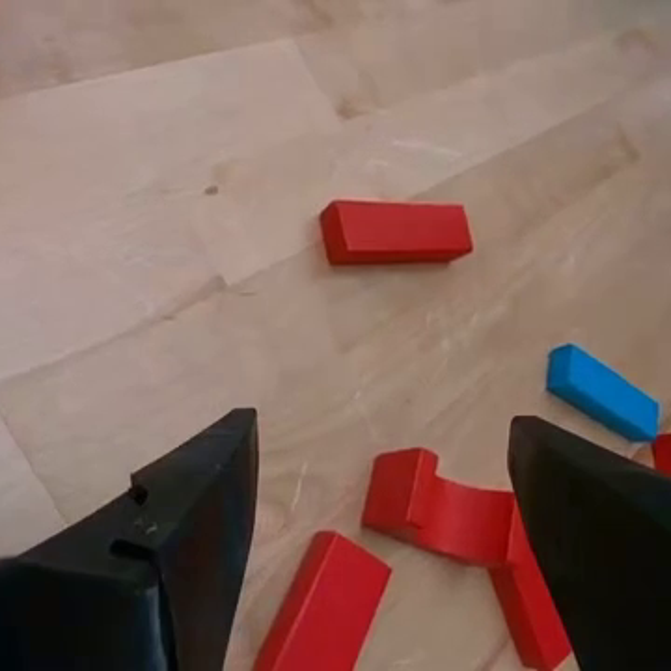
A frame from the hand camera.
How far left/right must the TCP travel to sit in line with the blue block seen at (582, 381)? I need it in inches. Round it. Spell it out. Five inches right
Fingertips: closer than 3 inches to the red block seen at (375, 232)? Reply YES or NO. NO
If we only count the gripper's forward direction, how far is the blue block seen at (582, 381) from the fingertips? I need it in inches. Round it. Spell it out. Eight inches
